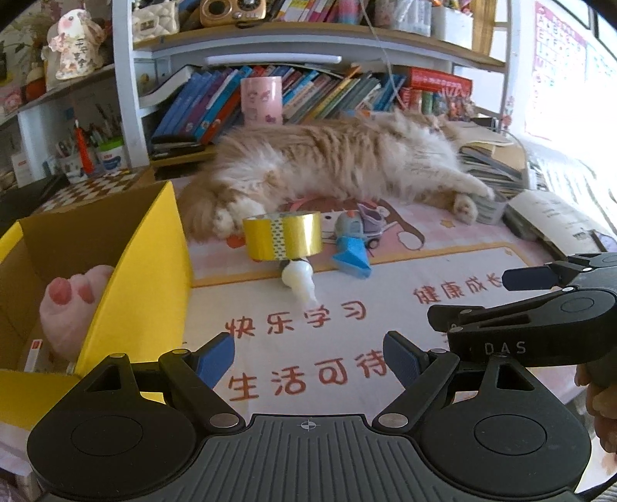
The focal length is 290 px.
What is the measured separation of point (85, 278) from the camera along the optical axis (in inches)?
7.85

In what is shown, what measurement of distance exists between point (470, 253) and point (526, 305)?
28.0 cm

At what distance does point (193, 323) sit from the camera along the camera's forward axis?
25.7cm

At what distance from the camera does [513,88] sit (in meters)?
0.513

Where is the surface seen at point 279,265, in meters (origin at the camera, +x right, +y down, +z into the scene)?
(-0.035, 0.000, 0.327)

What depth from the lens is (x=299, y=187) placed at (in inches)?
17.45

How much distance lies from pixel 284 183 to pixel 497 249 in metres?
0.340

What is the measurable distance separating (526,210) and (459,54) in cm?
45.6

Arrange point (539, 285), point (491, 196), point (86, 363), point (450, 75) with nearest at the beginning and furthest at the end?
point (86, 363) → point (539, 285) → point (491, 196) → point (450, 75)

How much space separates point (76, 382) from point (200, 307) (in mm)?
191

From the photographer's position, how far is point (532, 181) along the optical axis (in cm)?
44.1

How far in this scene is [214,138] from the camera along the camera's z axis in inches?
23.67

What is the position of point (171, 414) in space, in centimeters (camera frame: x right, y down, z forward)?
(-3.4, 3.6, 5.8)

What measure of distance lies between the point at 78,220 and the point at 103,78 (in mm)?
657

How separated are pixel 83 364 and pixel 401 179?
476 millimetres

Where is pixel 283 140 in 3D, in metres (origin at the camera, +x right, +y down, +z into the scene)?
(-0.042, -0.199, 0.426)

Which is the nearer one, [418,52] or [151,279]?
[151,279]

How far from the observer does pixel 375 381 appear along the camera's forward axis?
8.43 inches

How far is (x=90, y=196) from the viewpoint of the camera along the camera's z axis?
1.336 ft

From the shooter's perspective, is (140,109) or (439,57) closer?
(140,109)

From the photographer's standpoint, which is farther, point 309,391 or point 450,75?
point 450,75

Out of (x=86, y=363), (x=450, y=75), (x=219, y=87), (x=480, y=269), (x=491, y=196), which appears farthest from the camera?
(x=450, y=75)

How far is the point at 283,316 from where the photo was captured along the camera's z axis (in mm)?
269
